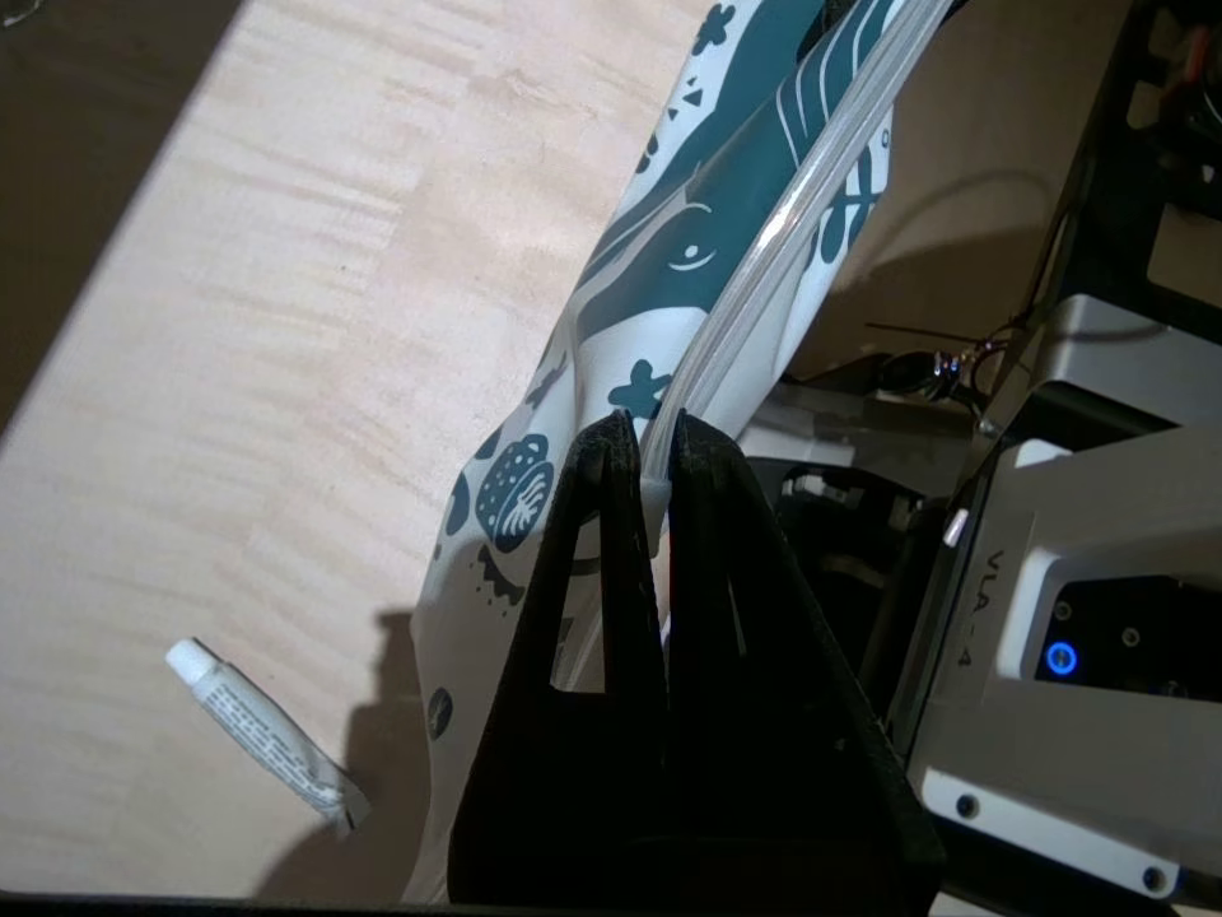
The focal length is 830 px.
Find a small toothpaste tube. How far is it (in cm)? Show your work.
Pixel: (252, 717)
Edges: (176, 643), (358, 825)
Apparent span = √((358 − 176)² + (825 − 643)²) = 257 px
Physical span ≈ 7.4 cm
Distance from the camera = focal length × physical span ÷ apparent span = 830 × 7.4 ÷ 257 = 23.9 cm
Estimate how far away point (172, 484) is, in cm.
25.0
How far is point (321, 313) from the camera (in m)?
0.263
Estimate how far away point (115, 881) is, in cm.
23.3
